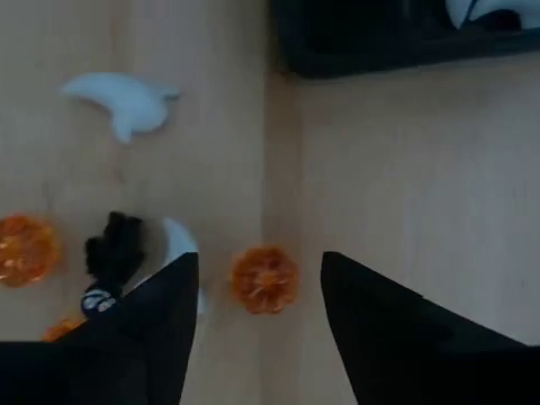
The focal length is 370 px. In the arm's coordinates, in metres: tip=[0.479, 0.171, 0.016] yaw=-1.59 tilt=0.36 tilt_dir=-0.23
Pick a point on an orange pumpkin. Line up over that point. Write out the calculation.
Orange pumpkin: pixel (264, 279)
Going straight down, the gripper lands at: (251, 258)
Gap right in the image: about 0.004 m
Gap up in the image: about -0.007 m
Image right, in the arm's axes = (cos(yaw), sin(yaw)) = (cos(-1.59), sin(-1.59)) = (-0.019, -1.000)
Image up, in the arm's axes = (-sin(yaw), cos(yaw)) = (1.000, -0.019)
Move = gap right * image right + gap up * image up = 0.004 * (-0.019, -1.000) + (-0.007) * (1.000, -0.019) = (-0.007, -0.004) m
New position = tip + move = (0.479, 0.171) + (-0.007, -0.004) = (0.472, 0.167) m
Distance to move = sqrt((-0.007)^2 + (-0.004)^2) = 0.008 m
Lined up to begin with (within 0.02 m)? 0.008 < 0.02, so yes
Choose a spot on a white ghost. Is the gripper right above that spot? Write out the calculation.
White ghost: pixel (123, 101)
Going straight down, the gripper lands at: (251, 258)
Gap right in the image: about -0.044 m
Gap up in the image: about 0.052 m
Image right, in the arm's axes = (cos(yaw), sin(yaw)) = (cos(-1.59), sin(-1.59)) = (-0.019, -1.000)
Image up, in the arm's axes = (-sin(yaw), cos(yaw)) = (1.000, -0.019)
Move = gap right * image right + gap up * image up = -0.044 * (-0.019, -1.000) + 0.052 * (1.000, -0.019) = (0.053, 0.043) m
New position = tip + move = (0.479, 0.171) + (0.053, 0.043) = (0.532, 0.214) m
Distance to move = sqrt(0.053^2 + 0.043^2) = 0.068 m
Lined up (within 0.02 m)? 0.068 >= 0.02, so no
